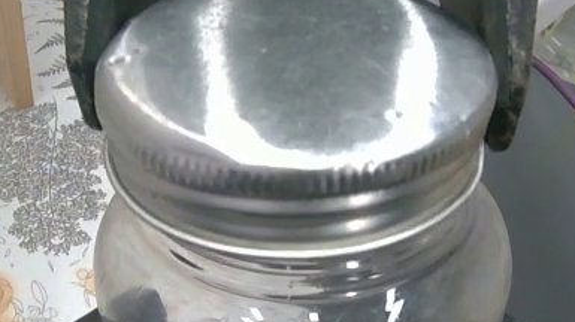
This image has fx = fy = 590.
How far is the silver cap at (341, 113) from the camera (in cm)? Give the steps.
Actual span ≈ 4.6 cm
Edge pixels: (99, 113), (489, 113)
Span in the image = 489 - 99 = 390 px
Distance = focal length × actual span / span in the image = 590 × 4.6 / 390 = 7.0 cm
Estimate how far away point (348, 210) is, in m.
0.064
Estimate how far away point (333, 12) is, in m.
0.080
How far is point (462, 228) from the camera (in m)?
0.086
